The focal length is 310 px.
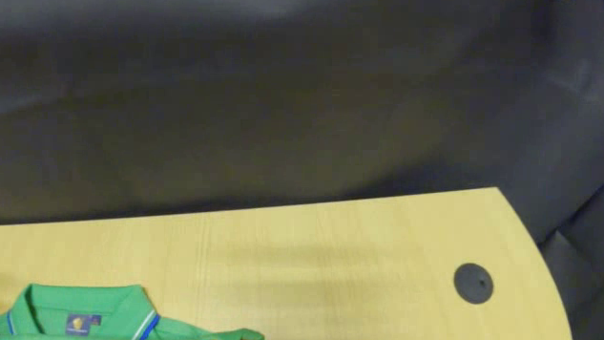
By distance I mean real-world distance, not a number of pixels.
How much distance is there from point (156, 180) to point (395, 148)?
0.872 ft

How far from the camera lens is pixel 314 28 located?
219 mm

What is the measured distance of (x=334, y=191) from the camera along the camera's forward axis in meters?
0.37

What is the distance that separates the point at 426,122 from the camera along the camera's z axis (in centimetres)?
31.4

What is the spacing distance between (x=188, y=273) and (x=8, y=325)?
22.7 centimetres

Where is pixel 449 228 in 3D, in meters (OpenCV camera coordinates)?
(0.191, 0.074, 0.349)

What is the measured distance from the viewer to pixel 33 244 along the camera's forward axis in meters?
0.27

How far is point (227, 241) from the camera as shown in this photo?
312 mm

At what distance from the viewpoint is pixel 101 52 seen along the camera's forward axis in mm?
189

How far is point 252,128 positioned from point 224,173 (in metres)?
0.07

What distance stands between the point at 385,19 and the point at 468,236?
290 millimetres

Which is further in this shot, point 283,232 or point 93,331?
point 283,232

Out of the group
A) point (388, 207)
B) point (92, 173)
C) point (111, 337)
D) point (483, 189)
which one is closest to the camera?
point (111, 337)

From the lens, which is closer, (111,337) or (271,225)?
(111,337)

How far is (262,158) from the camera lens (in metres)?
0.31

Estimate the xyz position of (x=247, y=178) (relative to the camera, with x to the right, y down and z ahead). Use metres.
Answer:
(-0.058, 0.010, 0.326)

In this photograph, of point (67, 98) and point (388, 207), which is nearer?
point (67, 98)

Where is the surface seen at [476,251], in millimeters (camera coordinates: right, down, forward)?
(222, 99, 321)

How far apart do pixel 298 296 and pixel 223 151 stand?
0.572 feet

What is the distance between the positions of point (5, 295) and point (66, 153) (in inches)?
8.56

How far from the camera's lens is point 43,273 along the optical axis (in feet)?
0.78

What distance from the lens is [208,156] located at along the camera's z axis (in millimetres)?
293

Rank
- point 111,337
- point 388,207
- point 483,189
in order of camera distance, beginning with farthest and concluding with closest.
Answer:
point 483,189, point 388,207, point 111,337
